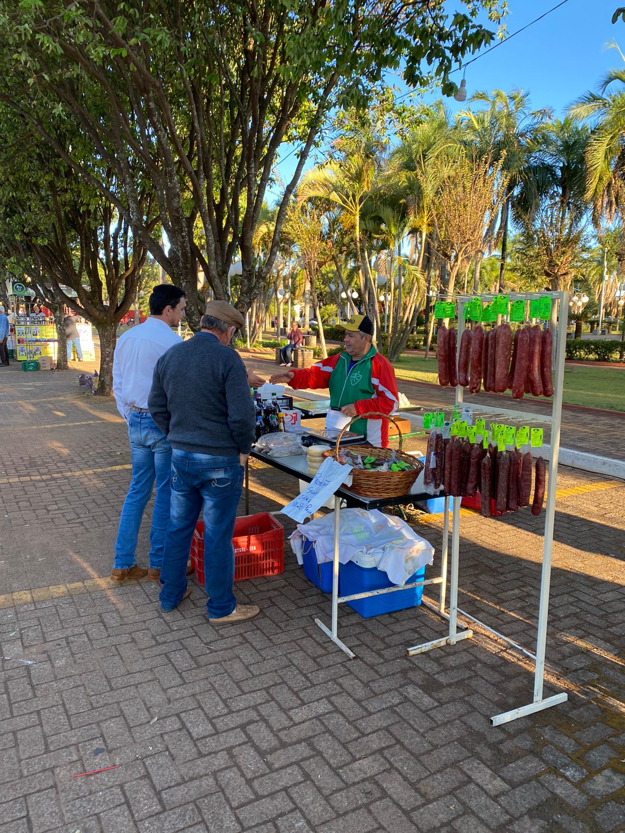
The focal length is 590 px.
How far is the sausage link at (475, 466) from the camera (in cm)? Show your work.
Opposite edges: (478, 443), (470, 496)
True span ≈ 30.0 cm
Span in the image = √((478 - 470)² + (496 - 443)²) = 54 px
Distance = focal length × true span / span in the image = 590 × 30.0 / 54 = 327.8 cm
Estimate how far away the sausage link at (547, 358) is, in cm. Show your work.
Opposite edges: (545, 328), (547, 397)
True span ≈ 34.1 cm
Span in the image = √((547 - 545)² + (397 - 328)²) = 69 px
Distance = focal length × true span / span in the image = 590 × 34.1 / 69 = 291.6 cm
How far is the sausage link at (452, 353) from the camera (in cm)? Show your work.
Opposite edges: (452, 327), (453, 386)
True span ≈ 35.6 cm
Span in the image = √((453 - 452)² + (386 - 327)²) = 59 px
Distance = focal length × true span / span in the image = 590 × 35.6 / 59 = 356.0 cm
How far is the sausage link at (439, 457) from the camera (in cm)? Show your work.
Opposite edges: (440, 433), (438, 488)
True span ≈ 32.8 cm
Span in the image = √((440 - 438)² + (488 - 433)²) = 55 px
Distance = focal length × true span / span in the image = 590 × 32.8 / 55 = 351.9 cm
